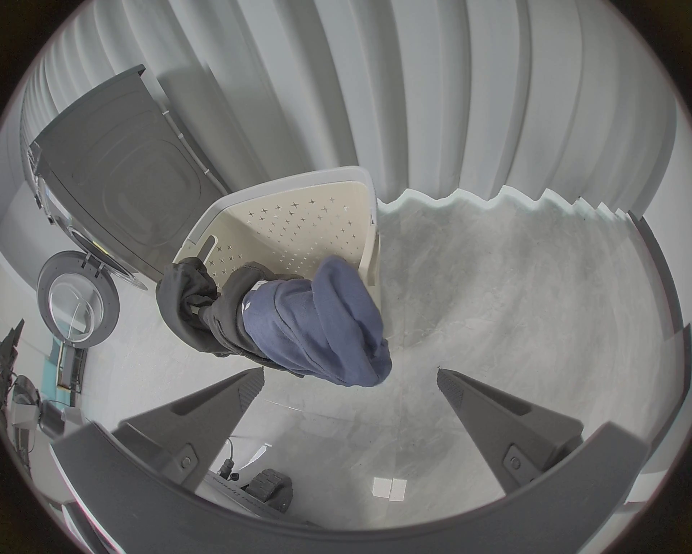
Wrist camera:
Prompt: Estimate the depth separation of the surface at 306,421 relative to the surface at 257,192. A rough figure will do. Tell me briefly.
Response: Depth-wise, the surface at 306,421 exceeds the surface at 257,192 by 2 in.

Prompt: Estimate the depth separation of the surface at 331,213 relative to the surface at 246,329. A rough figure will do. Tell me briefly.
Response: Depth-wise, the surface at 331,213 exceeds the surface at 246,329 by 7 in.

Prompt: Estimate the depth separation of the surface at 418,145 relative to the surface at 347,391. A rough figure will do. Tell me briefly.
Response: Depth-wise, the surface at 418,145 exceeds the surface at 347,391 by 4 in.

